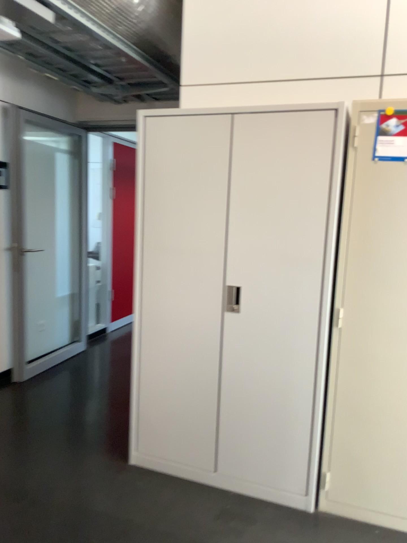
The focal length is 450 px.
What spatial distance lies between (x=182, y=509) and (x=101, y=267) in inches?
126

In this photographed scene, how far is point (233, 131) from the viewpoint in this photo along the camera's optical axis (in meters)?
2.09

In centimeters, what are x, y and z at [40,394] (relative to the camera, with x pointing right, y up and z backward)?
(-121, -92, -332)

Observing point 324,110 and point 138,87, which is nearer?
point 324,110

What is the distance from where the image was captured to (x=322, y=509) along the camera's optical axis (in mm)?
2162

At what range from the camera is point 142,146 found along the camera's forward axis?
2266 millimetres

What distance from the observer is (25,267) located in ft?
11.8

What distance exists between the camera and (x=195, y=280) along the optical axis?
88.3 inches

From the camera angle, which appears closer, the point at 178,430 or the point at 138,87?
the point at 178,430

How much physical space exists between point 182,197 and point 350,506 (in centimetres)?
168

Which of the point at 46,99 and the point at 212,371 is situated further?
the point at 46,99

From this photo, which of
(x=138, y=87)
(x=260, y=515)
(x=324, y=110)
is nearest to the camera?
(x=324, y=110)

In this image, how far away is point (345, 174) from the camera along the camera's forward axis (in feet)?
6.42

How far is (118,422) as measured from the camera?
2930 millimetres

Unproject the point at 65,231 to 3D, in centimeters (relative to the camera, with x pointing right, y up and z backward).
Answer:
(-129, 36, -418)

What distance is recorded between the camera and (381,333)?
1983mm

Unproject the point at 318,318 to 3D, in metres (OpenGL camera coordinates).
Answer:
(0.52, -0.22, -2.04)

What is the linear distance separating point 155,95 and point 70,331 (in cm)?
232

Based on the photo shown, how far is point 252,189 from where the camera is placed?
209cm

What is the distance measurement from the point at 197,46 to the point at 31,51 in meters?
1.01

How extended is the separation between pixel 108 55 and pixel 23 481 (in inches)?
95.6

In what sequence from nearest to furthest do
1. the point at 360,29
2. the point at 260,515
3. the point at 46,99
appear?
the point at 260,515, the point at 360,29, the point at 46,99

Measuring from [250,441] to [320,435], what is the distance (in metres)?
0.34
